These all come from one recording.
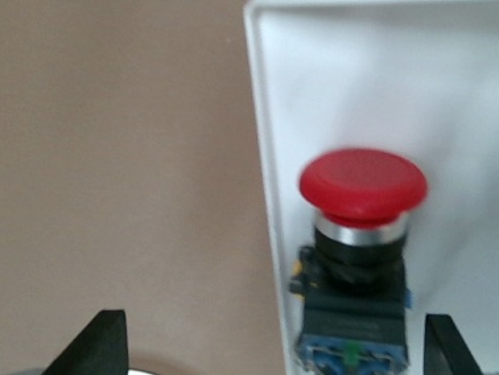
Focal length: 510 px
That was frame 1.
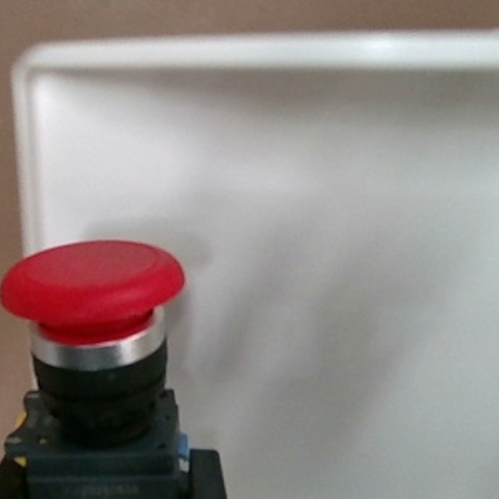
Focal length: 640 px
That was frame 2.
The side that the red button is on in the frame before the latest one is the right.
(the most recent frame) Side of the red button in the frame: left.
